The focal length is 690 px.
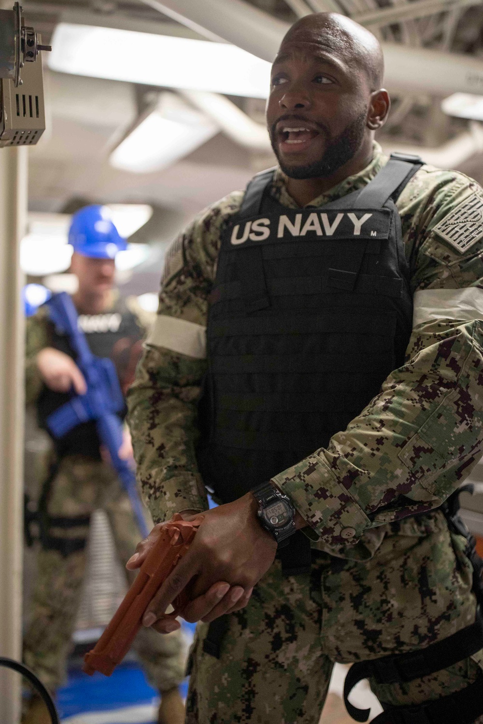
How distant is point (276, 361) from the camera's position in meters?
1.22

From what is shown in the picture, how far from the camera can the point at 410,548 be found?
3.87ft

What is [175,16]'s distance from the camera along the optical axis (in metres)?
2.02

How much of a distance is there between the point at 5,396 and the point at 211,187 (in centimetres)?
366

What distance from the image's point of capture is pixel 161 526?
1.01 m

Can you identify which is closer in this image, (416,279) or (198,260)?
(416,279)

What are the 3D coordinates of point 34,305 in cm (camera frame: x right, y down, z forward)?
(-190, -52, 637)

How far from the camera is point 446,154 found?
4.22m

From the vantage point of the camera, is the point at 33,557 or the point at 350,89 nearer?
the point at 350,89

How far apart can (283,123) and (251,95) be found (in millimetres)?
1720

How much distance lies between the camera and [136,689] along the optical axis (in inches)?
106

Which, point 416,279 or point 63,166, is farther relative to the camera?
point 63,166

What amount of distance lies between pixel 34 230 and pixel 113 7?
2.76m

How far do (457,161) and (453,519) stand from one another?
11.5 ft

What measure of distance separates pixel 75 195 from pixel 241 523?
5037 millimetres

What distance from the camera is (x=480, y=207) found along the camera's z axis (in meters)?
1.16

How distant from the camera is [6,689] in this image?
189 centimetres

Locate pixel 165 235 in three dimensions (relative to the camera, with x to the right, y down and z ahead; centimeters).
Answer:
(-68, -114, 623)

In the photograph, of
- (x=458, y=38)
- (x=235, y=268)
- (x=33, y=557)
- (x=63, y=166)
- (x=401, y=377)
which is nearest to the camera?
(x=401, y=377)

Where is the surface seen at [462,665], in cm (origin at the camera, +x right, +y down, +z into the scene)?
(37, 51, 116)

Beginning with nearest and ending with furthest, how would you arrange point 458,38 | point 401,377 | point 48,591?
point 401,377, point 48,591, point 458,38

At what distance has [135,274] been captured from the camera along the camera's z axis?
7648 mm

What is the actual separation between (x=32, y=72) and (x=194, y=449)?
0.70 metres
